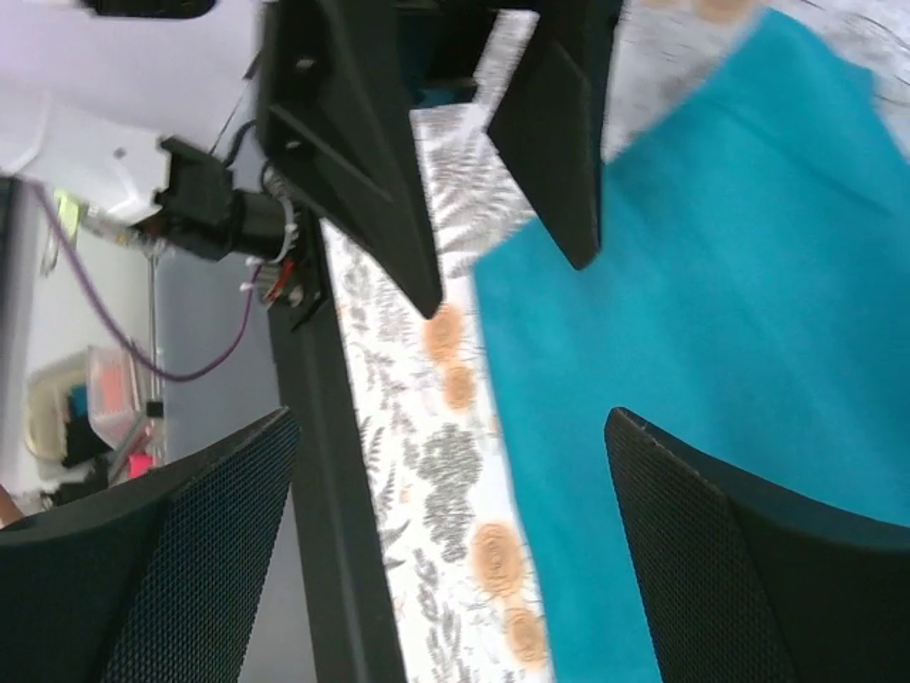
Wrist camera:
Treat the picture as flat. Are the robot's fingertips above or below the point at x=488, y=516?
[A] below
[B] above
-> B
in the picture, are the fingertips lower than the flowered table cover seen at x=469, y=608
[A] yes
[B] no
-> B
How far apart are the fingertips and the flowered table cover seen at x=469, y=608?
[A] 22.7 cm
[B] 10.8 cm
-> A
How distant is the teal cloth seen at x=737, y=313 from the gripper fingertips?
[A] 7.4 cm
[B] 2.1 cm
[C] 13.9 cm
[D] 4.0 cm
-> C
